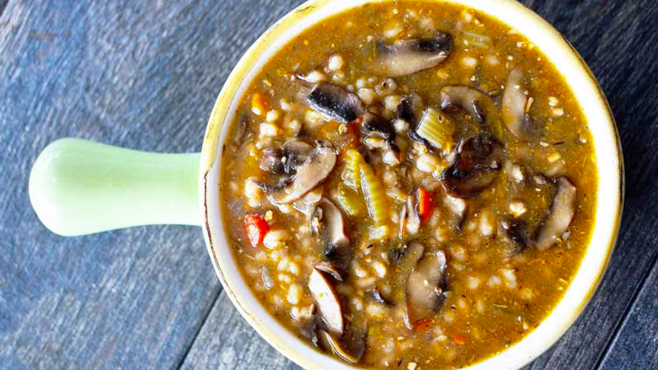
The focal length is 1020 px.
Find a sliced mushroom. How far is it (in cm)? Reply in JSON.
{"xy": [412, 54], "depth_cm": 32.7}
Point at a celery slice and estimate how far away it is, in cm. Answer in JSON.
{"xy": [374, 195], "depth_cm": 32.8}
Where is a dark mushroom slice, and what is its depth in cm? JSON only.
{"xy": [426, 287], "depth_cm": 33.2}
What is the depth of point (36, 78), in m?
0.405
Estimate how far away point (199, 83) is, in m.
0.398
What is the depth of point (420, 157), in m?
0.327
